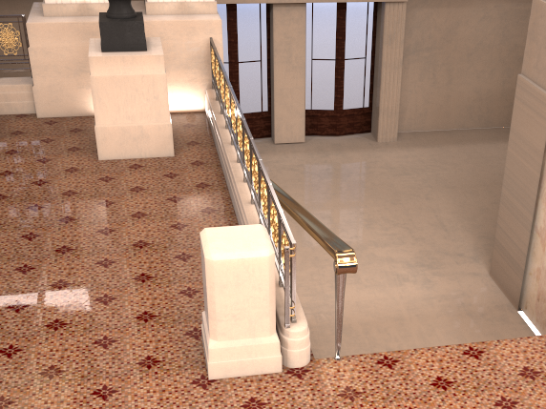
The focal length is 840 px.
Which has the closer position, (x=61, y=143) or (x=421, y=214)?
(x=61, y=143)

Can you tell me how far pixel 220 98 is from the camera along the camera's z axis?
28.5ft

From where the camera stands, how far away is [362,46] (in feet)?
55.9

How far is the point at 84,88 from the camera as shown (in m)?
9.26

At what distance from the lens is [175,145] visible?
338 inches

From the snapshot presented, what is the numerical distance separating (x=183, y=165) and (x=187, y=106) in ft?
5.16

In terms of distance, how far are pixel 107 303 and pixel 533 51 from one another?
23.2 ft

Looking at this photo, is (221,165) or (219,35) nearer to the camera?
(221,165)

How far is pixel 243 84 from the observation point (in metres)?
16.9

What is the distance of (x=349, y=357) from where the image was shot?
5.15 meters

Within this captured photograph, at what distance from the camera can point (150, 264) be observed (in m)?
6.30

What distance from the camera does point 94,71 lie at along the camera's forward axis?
25.9ft

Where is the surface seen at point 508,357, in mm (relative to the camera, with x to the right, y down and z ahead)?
(1479, 950, 5129)

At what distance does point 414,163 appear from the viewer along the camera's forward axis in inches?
644

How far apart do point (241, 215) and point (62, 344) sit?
1883 millimetres

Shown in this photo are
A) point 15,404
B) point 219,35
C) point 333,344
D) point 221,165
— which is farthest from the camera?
point 333,344

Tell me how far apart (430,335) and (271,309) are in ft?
20.8

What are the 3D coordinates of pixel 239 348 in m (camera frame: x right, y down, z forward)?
(-0.20, 0.84, 4.91)

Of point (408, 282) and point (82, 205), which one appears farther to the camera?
point (408, 282)

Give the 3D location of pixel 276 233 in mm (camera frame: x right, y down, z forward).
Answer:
(22, 186, 5477)

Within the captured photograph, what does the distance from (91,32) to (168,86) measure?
0.92 meters

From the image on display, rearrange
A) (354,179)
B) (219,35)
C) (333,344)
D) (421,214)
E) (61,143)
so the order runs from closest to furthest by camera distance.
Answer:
1. (61,143)
2. (219,35)
3. (333,344)
4. (421,214)
5. (354,179)

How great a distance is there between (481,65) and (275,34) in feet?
14.7
